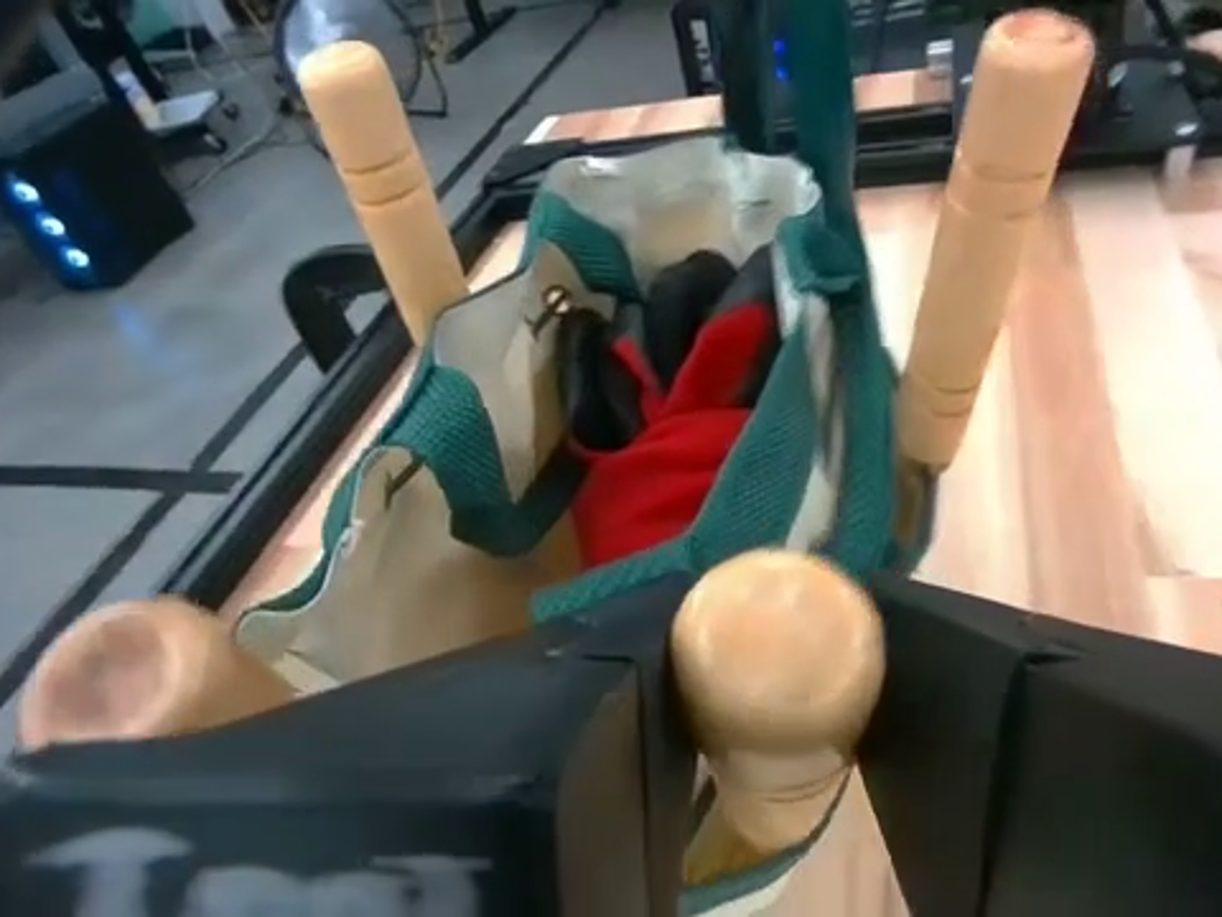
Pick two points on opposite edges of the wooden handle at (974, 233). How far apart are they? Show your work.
Actual size ≈ 1.5 cm
Endpoints: (939, 221), (1021, 249)
Apparent size = √((1021 − 939)² + (249 − 221)²) = 87 px
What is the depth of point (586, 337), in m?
0.235
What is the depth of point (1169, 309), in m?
0.369
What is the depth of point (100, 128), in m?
2.782
